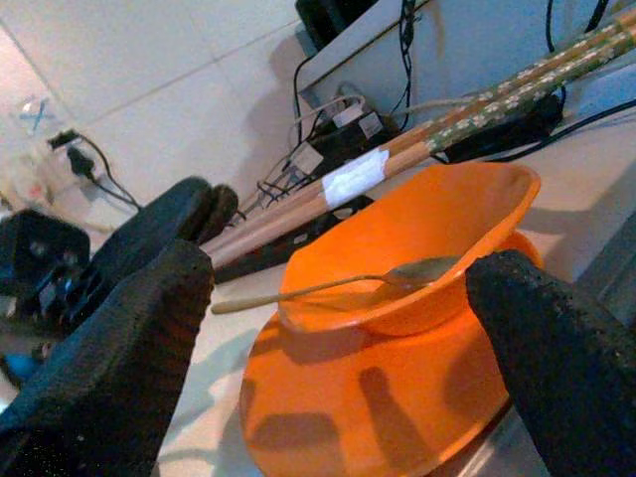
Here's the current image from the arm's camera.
From this vantage point, how far off is the spot at 435,397? Round it.
21cm
From this vantage point, how far off is the spot at 262,340? Round it.
34cm
From this vantage point, how far off is the spot at 283,347? Round it.
32cm
